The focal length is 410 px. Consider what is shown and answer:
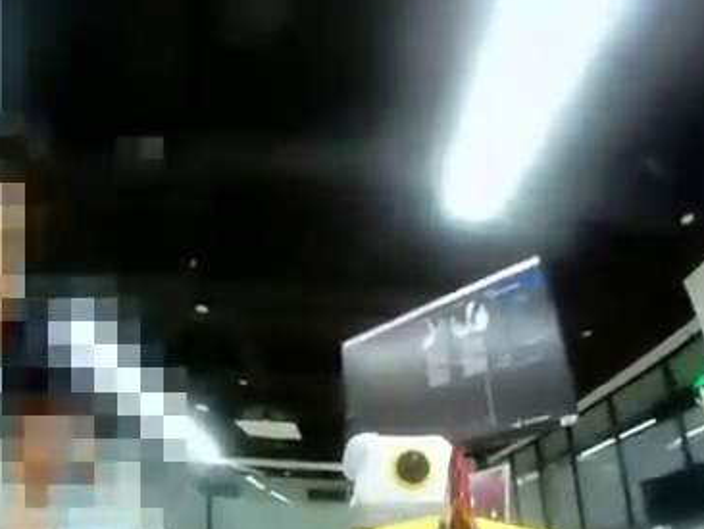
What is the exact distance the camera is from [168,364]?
3.834m

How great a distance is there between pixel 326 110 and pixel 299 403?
10.578ft

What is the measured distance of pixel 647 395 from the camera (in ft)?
10.001

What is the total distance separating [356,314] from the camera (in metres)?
3.052

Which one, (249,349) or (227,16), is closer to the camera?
(227,16)

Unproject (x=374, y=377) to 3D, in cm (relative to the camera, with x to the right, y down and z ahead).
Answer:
(4.9, 27.2, 95.3)

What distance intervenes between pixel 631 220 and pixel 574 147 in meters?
0.686

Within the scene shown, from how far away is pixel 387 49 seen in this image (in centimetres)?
165.7

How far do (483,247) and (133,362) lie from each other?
3.508 metres

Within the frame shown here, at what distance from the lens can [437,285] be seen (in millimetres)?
2726

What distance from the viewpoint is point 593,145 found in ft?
5.777

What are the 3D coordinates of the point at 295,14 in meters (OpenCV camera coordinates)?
(-0.325, -1.119, 1.573)

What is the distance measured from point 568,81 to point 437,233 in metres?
1.193

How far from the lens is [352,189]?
2.249m

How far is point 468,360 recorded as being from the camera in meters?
0.764

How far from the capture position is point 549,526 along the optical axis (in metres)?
3.881

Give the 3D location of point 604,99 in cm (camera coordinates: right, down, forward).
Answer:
(113.4, -85.9, 156.8)

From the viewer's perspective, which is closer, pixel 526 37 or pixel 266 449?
pixel 526 37

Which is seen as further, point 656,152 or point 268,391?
point 268,391

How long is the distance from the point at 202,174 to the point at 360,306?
1.472 metres

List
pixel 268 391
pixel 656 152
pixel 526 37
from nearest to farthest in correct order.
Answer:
pixel 526 37, pixel 656 152, pixel 268 391

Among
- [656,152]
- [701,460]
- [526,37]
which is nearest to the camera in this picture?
[526,37]

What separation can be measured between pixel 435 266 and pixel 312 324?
1.127 metres
